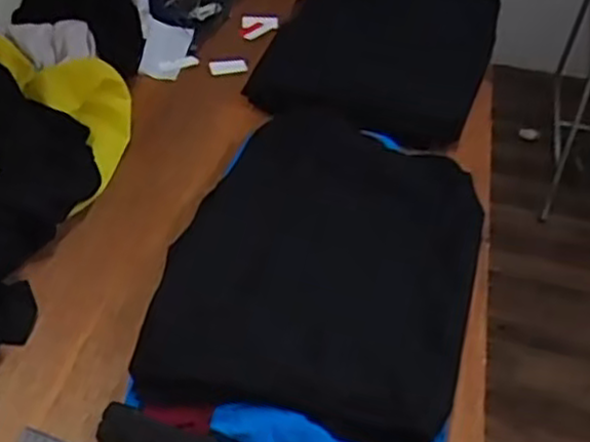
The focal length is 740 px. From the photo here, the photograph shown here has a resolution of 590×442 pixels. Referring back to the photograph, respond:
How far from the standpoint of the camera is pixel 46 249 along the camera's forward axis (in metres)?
0.992

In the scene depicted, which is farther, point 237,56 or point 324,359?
point 237,56

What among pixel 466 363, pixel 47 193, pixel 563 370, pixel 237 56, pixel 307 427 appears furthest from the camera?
pixel 563 370

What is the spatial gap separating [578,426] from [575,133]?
1054mm

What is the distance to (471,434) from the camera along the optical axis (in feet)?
2.868

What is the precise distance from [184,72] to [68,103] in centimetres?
26.8

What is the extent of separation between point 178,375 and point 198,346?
5.2cm

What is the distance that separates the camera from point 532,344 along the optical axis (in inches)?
78.77

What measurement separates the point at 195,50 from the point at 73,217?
1.608 feet

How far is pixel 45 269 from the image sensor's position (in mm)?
965

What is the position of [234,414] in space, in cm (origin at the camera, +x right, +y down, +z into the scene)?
(-6.6, 20.7, 79.3)

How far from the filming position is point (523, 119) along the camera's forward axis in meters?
2.808

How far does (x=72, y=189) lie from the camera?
1052 mm

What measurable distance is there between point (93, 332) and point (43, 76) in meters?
0.430

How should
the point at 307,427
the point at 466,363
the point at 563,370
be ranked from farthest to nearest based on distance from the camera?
the point at 563,370 → the point at 466,363 → the point at 307,427

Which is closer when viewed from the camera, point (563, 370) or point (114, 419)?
point (114, 419)

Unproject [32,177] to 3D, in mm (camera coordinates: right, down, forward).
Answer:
(-379, -62, 1033)

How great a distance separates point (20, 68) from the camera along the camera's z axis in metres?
1.120

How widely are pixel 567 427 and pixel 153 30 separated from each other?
4.287 feet

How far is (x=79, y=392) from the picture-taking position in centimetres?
84.0

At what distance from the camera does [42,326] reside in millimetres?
895

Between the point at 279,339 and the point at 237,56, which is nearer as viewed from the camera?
the point at 279,339

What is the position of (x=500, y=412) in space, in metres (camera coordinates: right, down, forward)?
(0.470, 0.448, 1.824)
